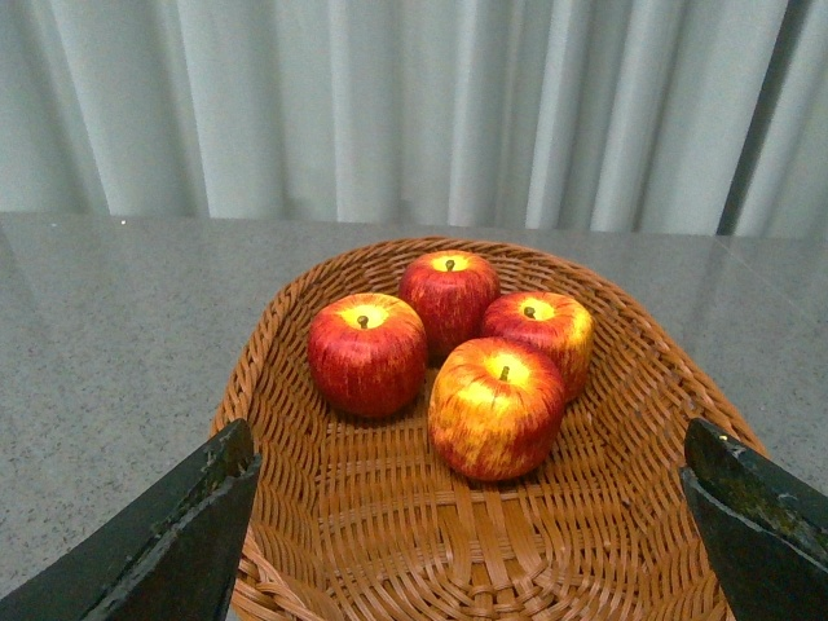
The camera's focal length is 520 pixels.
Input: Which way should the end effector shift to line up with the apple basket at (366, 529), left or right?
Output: Going by the photo, left.
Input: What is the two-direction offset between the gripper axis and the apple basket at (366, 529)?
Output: It's 31 mm to the left and 140 mm down.
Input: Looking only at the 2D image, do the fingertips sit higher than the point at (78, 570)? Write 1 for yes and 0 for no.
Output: 1.
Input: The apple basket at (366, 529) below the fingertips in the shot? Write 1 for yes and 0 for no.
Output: 1.
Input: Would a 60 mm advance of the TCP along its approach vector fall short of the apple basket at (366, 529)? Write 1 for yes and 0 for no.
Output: 1
